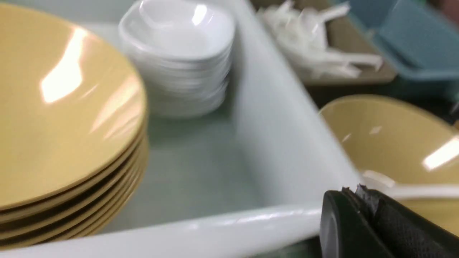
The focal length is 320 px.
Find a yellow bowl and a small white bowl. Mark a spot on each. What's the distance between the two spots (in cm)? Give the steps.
Yellow bowl: at (399, 142), depth: about 44.1 cm
Small white bowl: at (180, 29), depth: about 39.5 cm
Offset in the image plane: about 32.1 cm
Depth offset = 44.1 - 39.5 = 4.6 cm
Distance = sqrt(offset in the image plane^2 + depth offset^2) = sqrt(32.1^2 + 4.6^2) = 32.4 cm
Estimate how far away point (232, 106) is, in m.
0.472
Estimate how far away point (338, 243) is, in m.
0.086
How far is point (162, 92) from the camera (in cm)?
39.1
